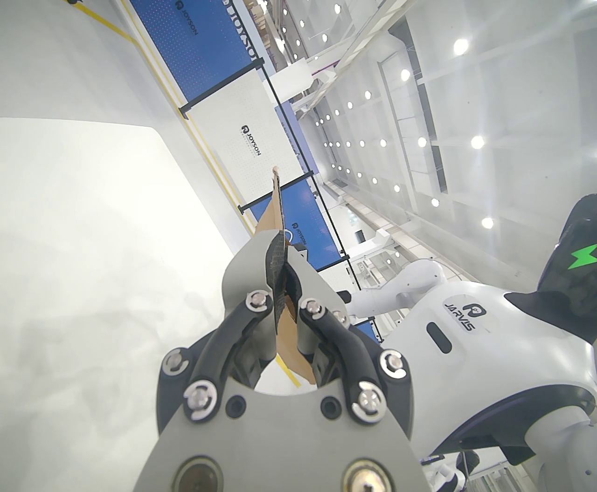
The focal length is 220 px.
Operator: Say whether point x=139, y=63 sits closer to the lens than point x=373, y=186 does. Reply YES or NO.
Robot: YES
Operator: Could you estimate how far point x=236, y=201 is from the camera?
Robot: Around 3.31 meters
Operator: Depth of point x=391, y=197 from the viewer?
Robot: Around 6.63 meters
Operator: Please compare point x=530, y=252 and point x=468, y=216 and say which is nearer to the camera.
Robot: Point x=530, y=252
